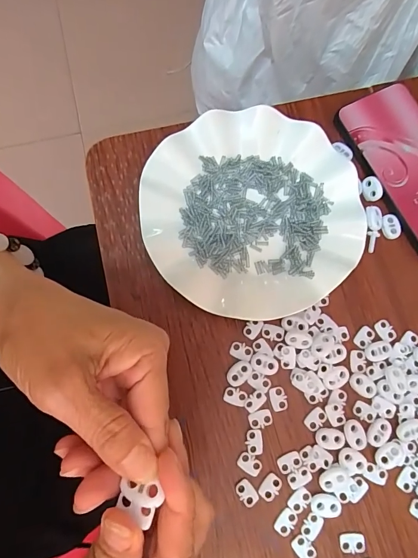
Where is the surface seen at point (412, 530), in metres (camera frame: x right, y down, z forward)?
(0.158, 0.195, 0.275)

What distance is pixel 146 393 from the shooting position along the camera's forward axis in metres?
0.175

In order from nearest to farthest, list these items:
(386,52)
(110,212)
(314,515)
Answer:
1. (314,515)
2. (110,212)
3. (386,52)

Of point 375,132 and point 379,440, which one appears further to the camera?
point 375,132

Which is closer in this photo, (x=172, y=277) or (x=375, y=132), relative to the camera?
(x=172, y=277)

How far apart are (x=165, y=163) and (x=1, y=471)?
25.5cm

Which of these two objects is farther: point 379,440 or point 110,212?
point 110,212

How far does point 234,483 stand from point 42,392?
7.52 inches

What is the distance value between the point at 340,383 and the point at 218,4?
707mm

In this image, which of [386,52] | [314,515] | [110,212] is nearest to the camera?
[314,515]

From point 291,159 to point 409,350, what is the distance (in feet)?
0.638

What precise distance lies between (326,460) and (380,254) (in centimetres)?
18.1

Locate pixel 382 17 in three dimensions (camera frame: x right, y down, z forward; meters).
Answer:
(0.253, -0.381, 0.519)

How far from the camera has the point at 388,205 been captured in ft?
1.060

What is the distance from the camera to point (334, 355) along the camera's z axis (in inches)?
11.60

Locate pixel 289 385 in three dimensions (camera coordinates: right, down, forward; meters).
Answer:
(0.066, 0.088, 0.292)

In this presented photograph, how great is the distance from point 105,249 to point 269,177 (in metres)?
0.161

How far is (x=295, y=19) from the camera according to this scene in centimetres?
52.4

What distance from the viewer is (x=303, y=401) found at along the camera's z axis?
291 millimetres

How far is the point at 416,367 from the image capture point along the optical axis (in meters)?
0.297

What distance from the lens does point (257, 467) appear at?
0.918ft

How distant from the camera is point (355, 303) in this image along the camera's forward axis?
31.1cm

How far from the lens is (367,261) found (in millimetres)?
319
